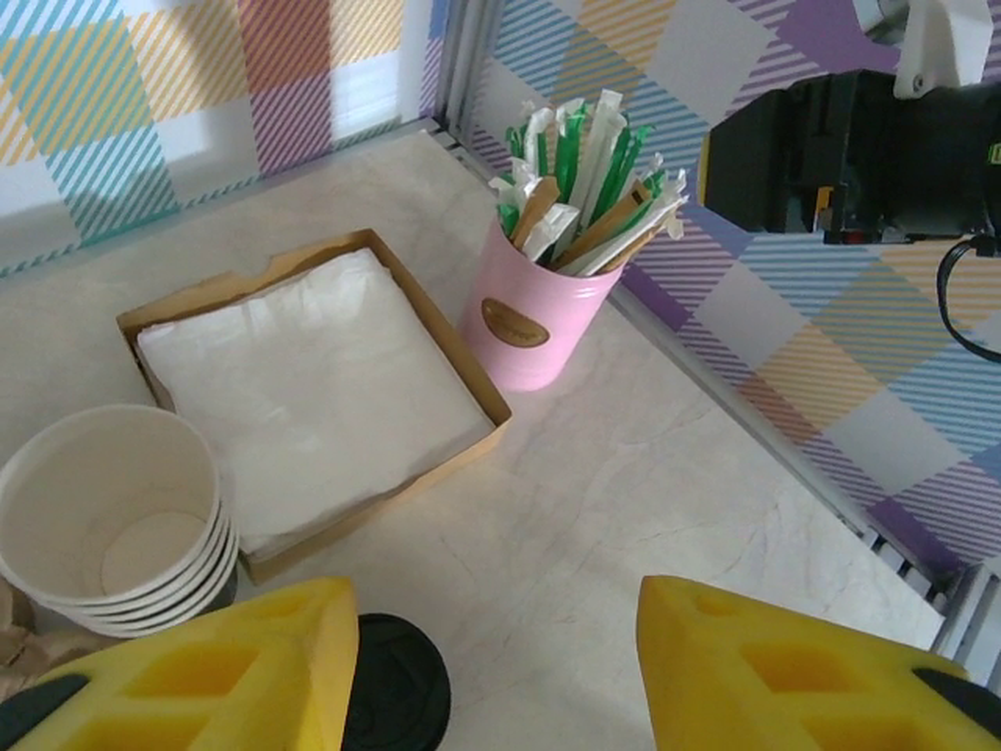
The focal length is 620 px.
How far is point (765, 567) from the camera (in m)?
0.511
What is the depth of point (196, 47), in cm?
48.8
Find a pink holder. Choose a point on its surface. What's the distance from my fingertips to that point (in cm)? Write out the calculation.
Where the fingertips would meet: at (496, 610), depth ~ 9.3 cm
Pink holder: at (526, 319), depth ~ 46.0 cm
Forward = object depth - fingertip depth = 46.0 - 9.3 = 36.7 cm
Right of the fingertips ~ 2.5 cm
Down from the fingertips ~ -7.8 cm
Distance = sqrt(forward**2 + right**2 + down**2) = sqrt(36.7**2 + 2.5**2 + (-7.8)**2) = 37.6 cm
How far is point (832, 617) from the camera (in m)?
0.501
